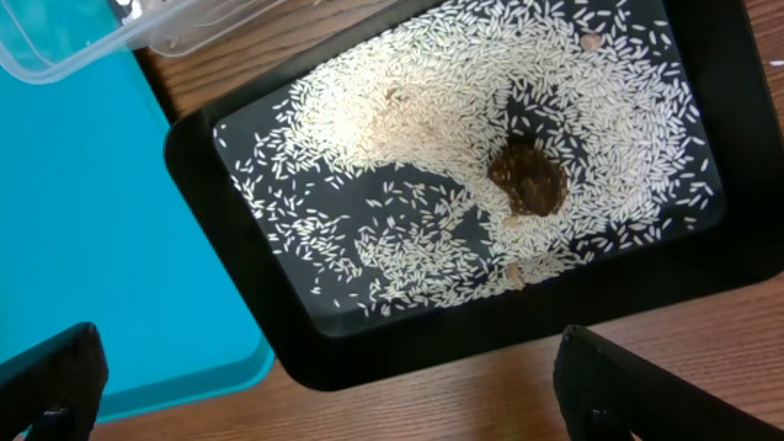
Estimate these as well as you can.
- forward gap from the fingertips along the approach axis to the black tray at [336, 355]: 6.4 in
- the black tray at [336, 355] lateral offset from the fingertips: right by 0.2 in
